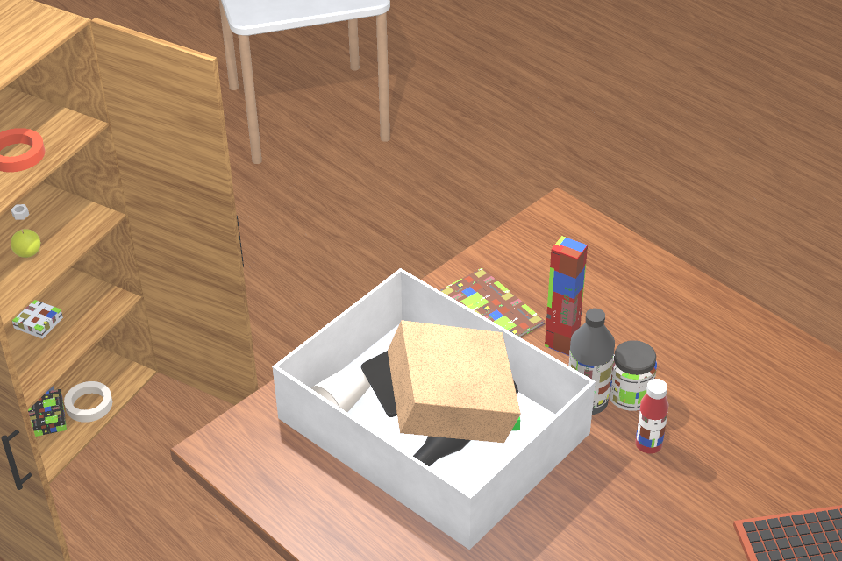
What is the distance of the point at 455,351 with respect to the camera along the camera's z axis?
2192 mm

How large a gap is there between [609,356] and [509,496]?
0.276 m

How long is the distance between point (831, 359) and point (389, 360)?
29.73 inches

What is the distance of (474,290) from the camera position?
8.288ft

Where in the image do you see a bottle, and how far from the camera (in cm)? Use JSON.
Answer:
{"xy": [652, 417], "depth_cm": 220.3}

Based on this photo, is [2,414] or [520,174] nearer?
[2,414]

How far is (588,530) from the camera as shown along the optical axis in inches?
84.65

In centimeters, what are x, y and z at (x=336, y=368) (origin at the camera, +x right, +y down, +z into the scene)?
(-14.0, 14.6, 238.1)

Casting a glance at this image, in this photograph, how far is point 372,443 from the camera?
84.85 inches

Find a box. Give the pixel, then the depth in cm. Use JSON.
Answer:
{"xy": [565, 293], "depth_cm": 233.2}

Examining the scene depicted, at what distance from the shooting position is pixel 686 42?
456.5 centimetres

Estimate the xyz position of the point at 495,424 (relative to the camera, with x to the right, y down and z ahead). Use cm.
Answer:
(11.2, 21.6, 215.6)

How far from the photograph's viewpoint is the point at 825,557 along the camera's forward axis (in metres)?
2.090

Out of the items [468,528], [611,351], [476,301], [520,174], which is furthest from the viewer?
[520,174]

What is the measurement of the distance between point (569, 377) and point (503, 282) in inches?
14.05

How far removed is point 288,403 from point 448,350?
0.277 m

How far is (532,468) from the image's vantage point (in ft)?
7.131

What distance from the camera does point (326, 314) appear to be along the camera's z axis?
3.665m

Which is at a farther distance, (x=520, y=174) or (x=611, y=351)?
(x=520, y=174)
